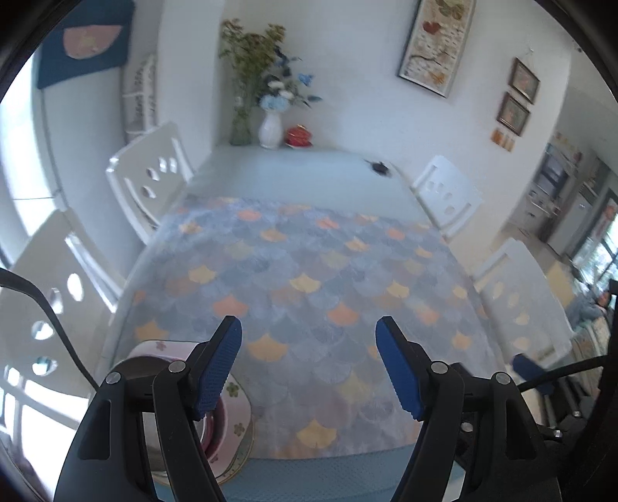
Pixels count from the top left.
[request] Guess how far the surface at [291, 135] is from the lens. I need it in centimetres.
[reply] 86.3
[request] Which lies at a shorter distance from the camera: the tablecloth near [309, 309] or the surface at [498, 200]?
[reply] tablecloth near [309, 309]
[request] Find the depth of the pale flowered plate near [237, 402]. I need it in centimetres.
[reply] 23.5
